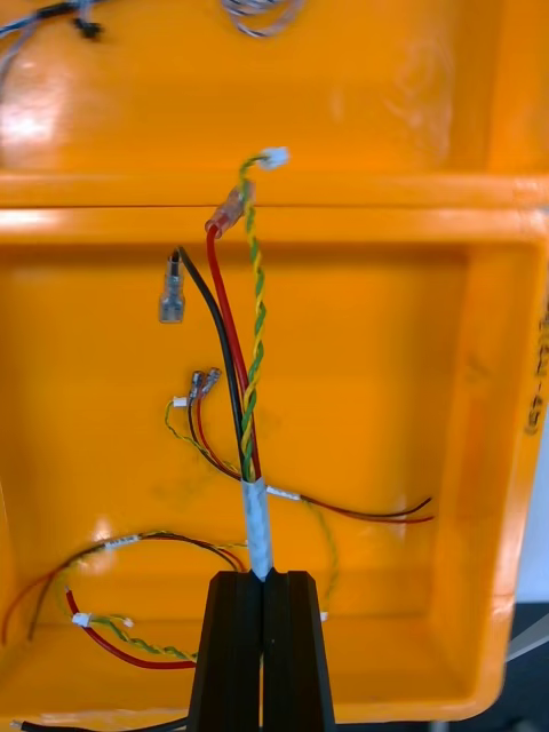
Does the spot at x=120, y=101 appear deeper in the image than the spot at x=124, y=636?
no
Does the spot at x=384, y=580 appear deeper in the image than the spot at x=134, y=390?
yes
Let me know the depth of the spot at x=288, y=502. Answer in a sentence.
The depth is 31.1 cm.
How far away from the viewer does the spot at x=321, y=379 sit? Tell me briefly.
29.0 cm or so.
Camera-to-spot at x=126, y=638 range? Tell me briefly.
Depth: 32.3 cm.
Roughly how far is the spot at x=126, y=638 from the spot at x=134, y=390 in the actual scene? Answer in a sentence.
I get 18.6 cm.
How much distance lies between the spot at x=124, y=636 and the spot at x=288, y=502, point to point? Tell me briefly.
Estimated: 15.7 cm.
